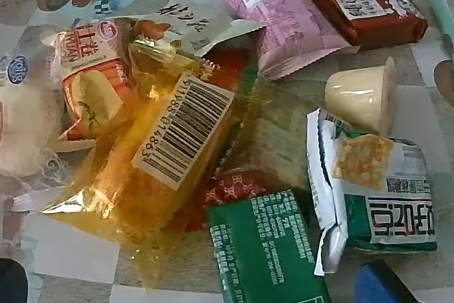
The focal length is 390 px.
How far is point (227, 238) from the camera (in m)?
0.16
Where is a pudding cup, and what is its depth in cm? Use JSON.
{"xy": [363, 98], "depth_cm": 18.5}
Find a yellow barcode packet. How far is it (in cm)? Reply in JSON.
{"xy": [173, 142], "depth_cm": 15.6}
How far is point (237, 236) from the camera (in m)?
0.16
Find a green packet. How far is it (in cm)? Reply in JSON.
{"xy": [269, 276], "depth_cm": 15.1}
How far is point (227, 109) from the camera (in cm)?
16.5
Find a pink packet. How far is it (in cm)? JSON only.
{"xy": [271, 16], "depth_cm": 22.1}
